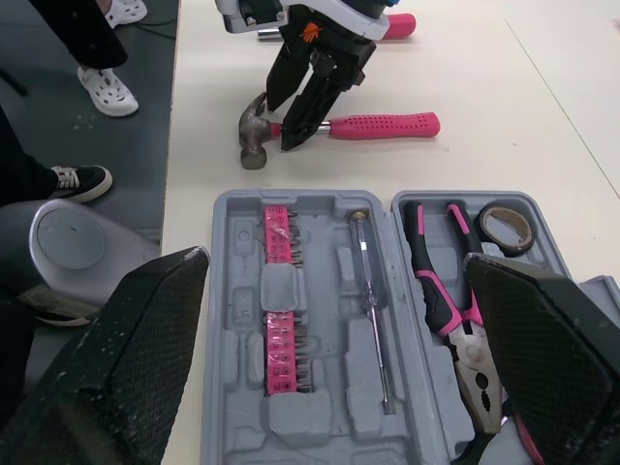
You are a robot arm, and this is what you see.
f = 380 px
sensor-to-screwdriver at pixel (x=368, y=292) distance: 0.25 m
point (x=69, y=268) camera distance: 0.31 m
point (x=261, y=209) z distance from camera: 0.27 m
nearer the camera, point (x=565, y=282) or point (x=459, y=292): point (x=565, y=282)
